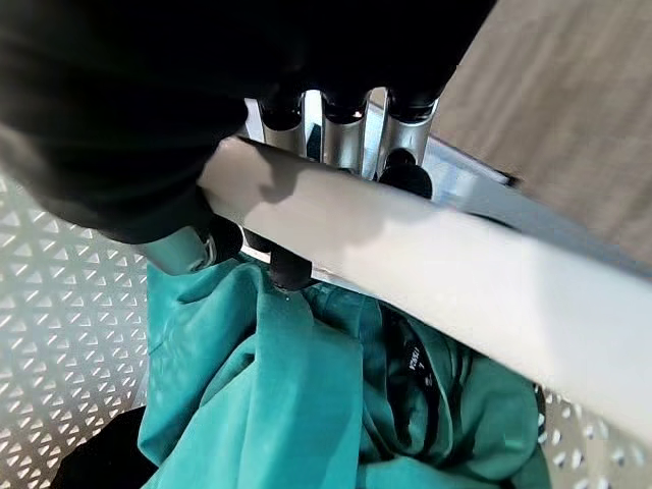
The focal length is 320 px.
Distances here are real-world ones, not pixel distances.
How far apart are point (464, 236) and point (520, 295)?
16mm

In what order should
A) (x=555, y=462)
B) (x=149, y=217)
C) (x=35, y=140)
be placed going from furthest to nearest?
(x=555, y=462) > (x=149, y=217) > (x=35, y=140)

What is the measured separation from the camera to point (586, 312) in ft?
0.205

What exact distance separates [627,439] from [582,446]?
0.017 metres

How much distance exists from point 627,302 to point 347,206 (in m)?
0.059

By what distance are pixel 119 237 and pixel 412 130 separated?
9.9cm

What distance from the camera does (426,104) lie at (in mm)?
104

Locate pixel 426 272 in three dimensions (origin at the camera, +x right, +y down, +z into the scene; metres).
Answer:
(0.026, 0.003, 0.071)

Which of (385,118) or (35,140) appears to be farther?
(385,118)

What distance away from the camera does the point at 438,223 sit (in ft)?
0.244

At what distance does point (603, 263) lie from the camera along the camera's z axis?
0.069m

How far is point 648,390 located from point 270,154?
9.6cm

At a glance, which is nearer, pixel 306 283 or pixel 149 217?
pixel 149 217

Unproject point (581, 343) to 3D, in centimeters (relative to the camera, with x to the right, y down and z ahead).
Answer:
(5.2, 1.6, 6.2)

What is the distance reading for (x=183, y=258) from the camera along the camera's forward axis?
92mm

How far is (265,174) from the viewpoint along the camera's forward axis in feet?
0.294

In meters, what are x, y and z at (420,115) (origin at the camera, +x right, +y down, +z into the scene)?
(0.038, -0.050, 0.111)

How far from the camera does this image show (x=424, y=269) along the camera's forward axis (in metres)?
0.072

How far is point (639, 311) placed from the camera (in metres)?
0.062

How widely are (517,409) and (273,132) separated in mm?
161

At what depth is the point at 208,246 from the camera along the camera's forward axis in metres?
0.096

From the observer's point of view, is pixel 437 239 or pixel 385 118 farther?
pixel 385 118

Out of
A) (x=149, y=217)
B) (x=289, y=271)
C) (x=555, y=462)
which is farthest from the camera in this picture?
(x=555, y=462)
